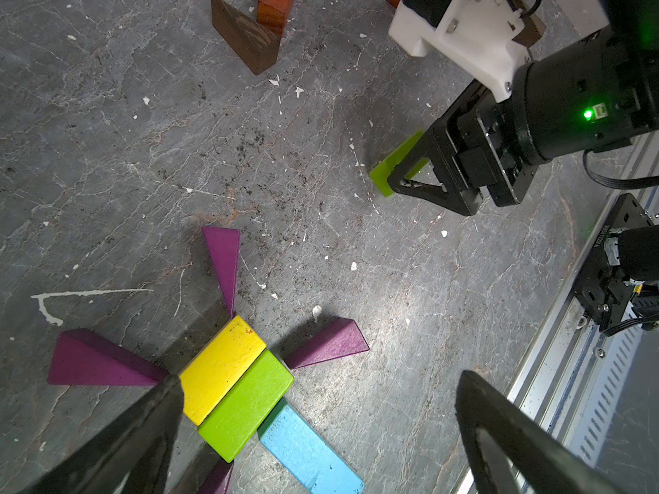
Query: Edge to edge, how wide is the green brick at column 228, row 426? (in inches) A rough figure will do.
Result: 1in
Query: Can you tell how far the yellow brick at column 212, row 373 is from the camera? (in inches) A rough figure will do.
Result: 7in
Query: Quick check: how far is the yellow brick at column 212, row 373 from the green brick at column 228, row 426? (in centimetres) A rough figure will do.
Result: 3cm
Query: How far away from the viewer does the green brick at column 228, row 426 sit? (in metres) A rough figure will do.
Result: 0.17m
